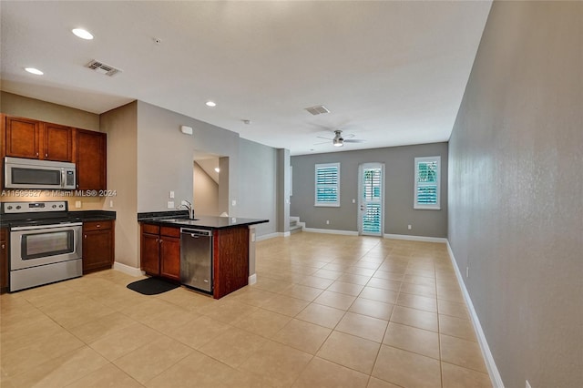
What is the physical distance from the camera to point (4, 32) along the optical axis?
2.32m

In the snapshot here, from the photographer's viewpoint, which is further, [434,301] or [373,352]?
[434,301]

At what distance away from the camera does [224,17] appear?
2.10 m

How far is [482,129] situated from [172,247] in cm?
407

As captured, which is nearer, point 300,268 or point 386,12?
point 386,12

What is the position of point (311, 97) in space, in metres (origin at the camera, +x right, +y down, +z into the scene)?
(0.32, -1.49, 3.75)

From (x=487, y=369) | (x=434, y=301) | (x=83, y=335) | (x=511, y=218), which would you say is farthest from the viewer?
(x=434, y=301)

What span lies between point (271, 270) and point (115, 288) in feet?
7.73

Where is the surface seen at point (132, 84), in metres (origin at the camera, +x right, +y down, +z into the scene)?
(-2.20, -1.52, 3.38)

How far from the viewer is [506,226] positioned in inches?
63.4

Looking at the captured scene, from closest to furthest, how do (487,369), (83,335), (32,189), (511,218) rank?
(511,218)
(487,369)
(83,335)
(32,189)

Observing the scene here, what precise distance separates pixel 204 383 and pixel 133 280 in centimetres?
282

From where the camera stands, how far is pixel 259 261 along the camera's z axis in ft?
16.4

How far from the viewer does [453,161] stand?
5113 millimetres

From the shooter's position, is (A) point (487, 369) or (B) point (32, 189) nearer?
(A) point (487, 369)

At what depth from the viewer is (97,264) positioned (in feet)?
13.8

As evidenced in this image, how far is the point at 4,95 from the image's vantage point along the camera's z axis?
361cm

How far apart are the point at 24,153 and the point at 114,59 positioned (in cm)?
230

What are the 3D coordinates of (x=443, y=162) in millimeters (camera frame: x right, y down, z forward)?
(4325, -896, 6965)

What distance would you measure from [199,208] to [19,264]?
4.28 m

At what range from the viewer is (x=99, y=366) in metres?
1.94

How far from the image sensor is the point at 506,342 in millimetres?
1571

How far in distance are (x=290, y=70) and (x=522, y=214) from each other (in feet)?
8.62
